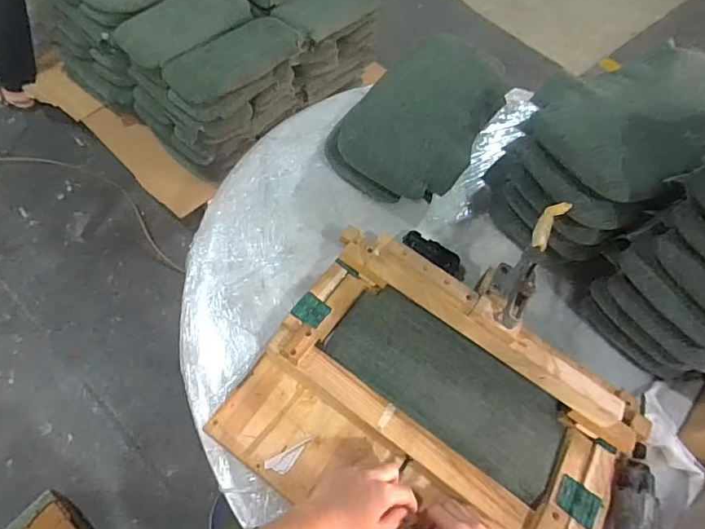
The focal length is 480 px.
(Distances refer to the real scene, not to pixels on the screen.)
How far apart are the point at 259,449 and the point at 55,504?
0.831 metres

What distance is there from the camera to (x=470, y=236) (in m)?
0.963

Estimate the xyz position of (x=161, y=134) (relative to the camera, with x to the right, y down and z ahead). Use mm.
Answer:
(-692, -473, 1675)

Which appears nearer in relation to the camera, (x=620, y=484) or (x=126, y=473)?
(x=620, y=484)

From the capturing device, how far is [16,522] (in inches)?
42.60

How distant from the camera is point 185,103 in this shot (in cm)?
147.6

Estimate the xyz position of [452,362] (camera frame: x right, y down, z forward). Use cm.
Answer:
(14.8, 14.6, 74.0)

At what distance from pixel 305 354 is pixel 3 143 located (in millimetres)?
1797

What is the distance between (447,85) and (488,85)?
0.347ft

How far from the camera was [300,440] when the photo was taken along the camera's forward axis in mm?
698

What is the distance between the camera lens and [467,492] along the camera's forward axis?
666 mm

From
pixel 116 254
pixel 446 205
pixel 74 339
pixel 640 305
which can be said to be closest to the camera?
pixel 640 305

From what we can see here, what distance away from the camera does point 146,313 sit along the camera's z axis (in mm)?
1534

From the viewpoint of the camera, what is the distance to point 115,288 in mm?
1570

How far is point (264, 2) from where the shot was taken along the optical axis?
167.3 cm

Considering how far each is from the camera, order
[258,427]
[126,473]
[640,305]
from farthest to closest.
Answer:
1. [126,473]
2. [640,305]
3. [258,427]

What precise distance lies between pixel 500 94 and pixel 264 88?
827 millimetres

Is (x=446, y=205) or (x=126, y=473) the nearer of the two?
(x=446, y=205)

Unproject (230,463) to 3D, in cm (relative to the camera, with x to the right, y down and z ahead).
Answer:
(-17.7, 28.6, 68.9)

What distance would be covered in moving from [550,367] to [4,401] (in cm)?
146.6

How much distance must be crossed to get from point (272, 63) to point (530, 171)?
3.346ft

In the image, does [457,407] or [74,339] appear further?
[74,339]

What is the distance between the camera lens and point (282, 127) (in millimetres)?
1061
